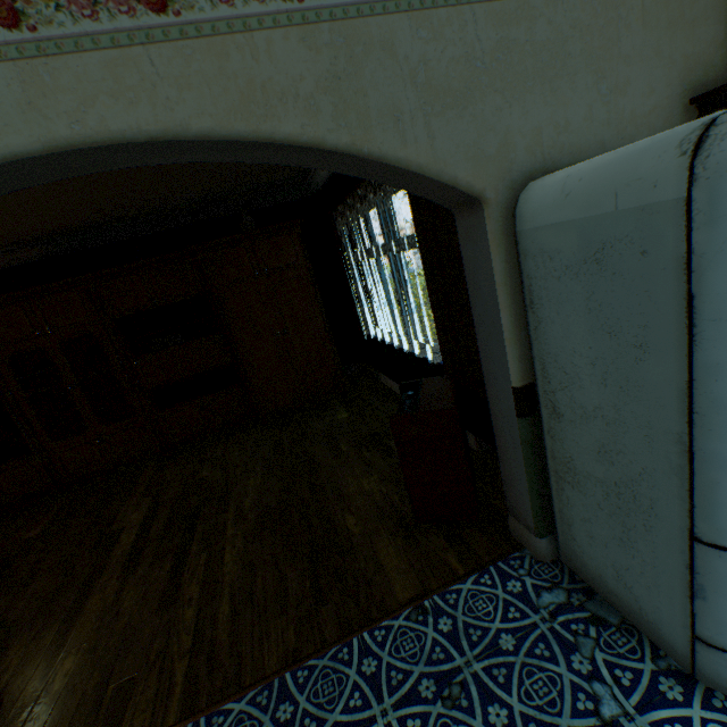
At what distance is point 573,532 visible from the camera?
1.91m

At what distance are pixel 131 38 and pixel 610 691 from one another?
296 centimetres

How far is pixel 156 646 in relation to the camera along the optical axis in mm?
2275

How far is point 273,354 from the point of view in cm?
518

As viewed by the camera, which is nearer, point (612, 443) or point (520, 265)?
point (612, 443)

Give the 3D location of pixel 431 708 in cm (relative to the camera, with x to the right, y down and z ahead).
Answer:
(30, 153, 161)

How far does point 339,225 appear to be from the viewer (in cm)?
552

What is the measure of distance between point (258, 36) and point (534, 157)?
1180mm

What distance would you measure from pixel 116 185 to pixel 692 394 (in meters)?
4.67

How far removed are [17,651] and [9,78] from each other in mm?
3478

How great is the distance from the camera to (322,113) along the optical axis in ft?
4.32

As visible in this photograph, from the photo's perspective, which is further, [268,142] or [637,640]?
[637,640]

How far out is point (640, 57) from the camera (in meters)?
1.65

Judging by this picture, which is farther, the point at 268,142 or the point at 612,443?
the point at 612,443

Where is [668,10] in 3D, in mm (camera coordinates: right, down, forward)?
(1377, -1593, 1642)

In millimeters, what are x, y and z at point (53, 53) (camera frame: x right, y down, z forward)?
(-916, -916, 1075)

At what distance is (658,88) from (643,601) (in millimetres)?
2349

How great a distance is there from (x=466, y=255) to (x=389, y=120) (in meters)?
0.72

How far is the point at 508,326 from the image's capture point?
1736 millimetres

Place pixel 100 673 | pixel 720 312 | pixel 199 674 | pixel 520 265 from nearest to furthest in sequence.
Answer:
pixel 720 312
pixel 520 265
pixel 199 674
pixel 100 673

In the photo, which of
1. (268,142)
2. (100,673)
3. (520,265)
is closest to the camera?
(268,142)

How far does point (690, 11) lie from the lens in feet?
5.50

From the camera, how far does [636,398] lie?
1304mm
